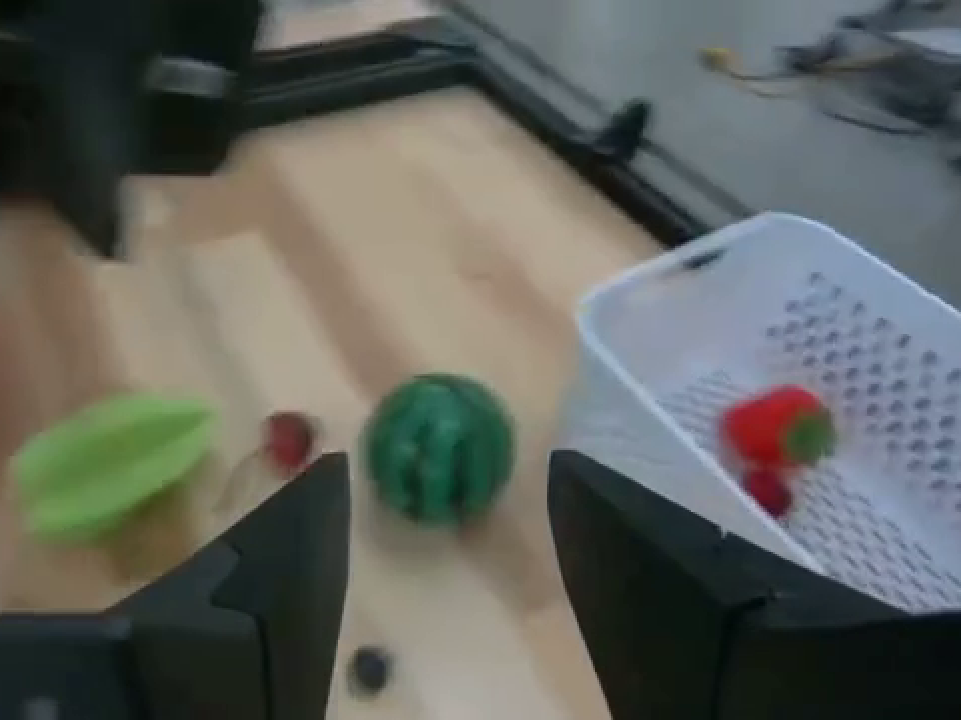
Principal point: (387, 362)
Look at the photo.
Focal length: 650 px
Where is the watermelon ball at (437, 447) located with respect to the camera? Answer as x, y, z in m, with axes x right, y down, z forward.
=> (0.017, 0.030, 0.240)
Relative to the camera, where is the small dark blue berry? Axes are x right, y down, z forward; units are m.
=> (-0.007, 0.107, 0.232)
